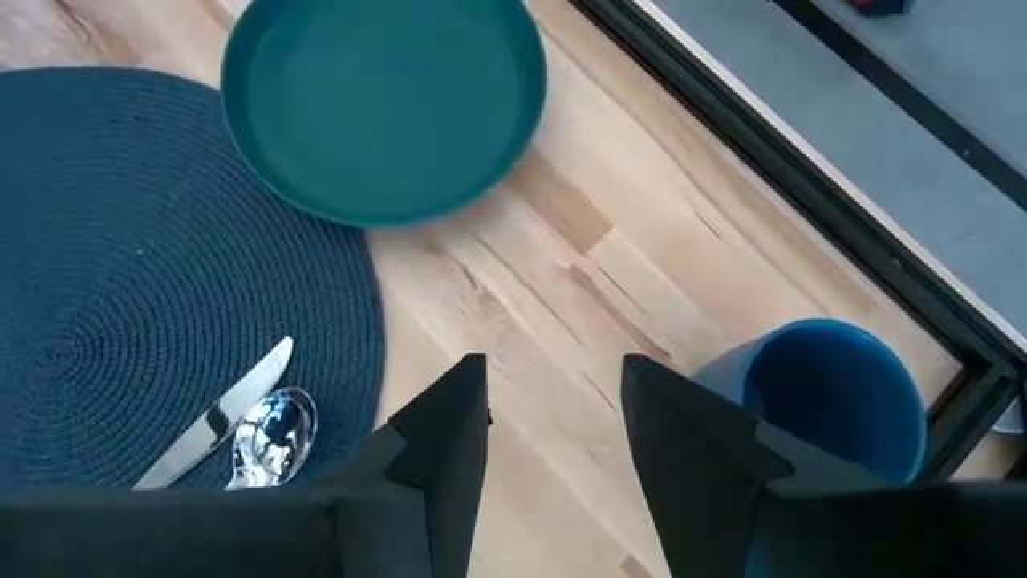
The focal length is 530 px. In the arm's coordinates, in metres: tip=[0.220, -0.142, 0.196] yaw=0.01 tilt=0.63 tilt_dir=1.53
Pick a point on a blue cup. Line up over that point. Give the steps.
Blue cup: pixel (832, 394)
Going straight down, the gripper lands at: (515, 416)
Offset right in the picture ≈ 0.160 m
Offset up in the picture ≈ 0.008 m
Picture right, in the arm's axes = (cos(yaw), sin(yaw)) = (cos(0.01), sin(0.01)) = (1.000, 0.010)
Picture up, in the arm's axes = (-sin(yaw), cos(yaw)) = (-0.010, 1.000)
Move = offset right × picture right + offset up × picture up = 0.160 × (1.000, 0.010) + 0.008 × (-0.010, 1.000) = (0.160, 0.010) m
New position = tip + move = (0.220, -0.142) + (0.160, 0.010) = (0.380, -0.132) m
Distance to move = √(0.160² + 0.010²) = 0.160 m
Lined up before the move (within 0.02 m)? 0.160 ≥ 0.02, so no
